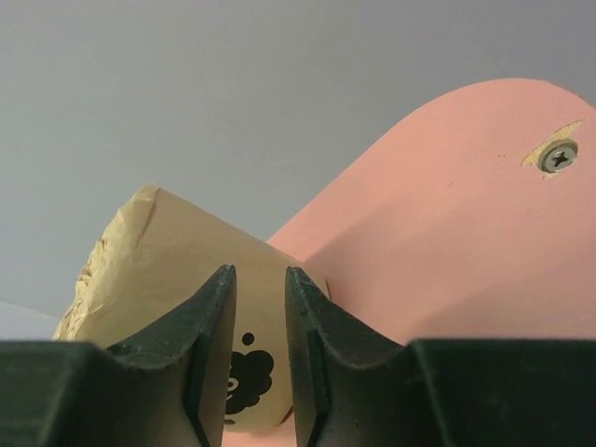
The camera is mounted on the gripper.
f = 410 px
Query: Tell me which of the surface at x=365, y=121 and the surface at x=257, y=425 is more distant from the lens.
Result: It's the surface at x=365, y=121.
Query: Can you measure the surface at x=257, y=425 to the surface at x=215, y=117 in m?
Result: 0.314m
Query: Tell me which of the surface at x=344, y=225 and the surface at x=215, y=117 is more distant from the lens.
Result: That's the surface at x=215, y=117.
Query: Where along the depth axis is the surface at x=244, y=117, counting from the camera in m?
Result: I'd say 0.422m.
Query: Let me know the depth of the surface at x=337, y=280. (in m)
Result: Somewhere near 0.225m.
